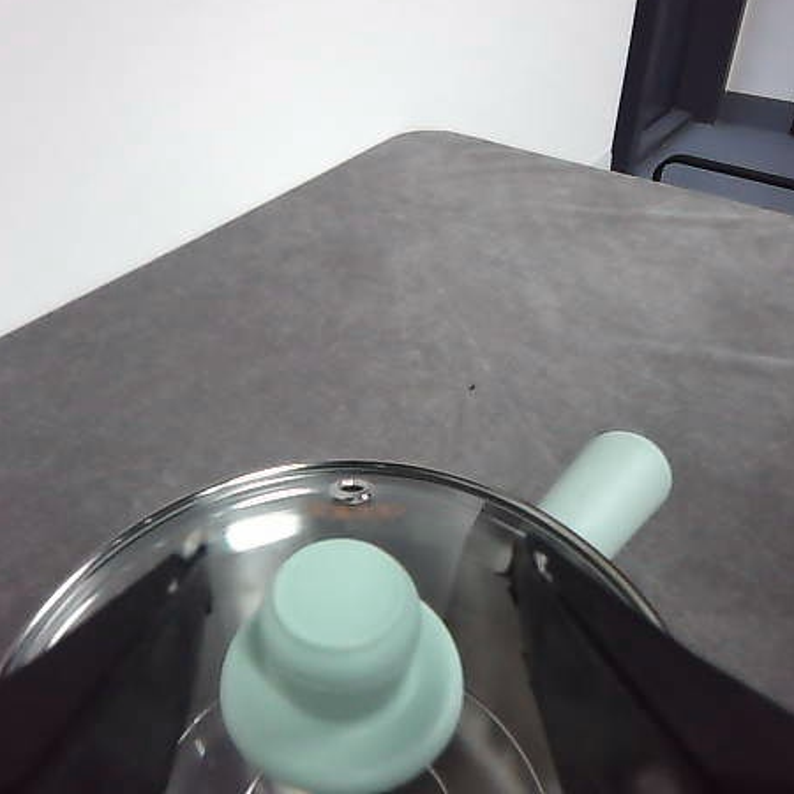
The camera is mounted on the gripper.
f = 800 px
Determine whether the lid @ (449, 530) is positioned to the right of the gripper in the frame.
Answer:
Yes.
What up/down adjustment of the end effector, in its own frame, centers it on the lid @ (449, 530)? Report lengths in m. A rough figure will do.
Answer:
It's 0.05 m down.
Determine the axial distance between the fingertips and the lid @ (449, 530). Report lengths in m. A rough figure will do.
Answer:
Around 0.10 m to go.
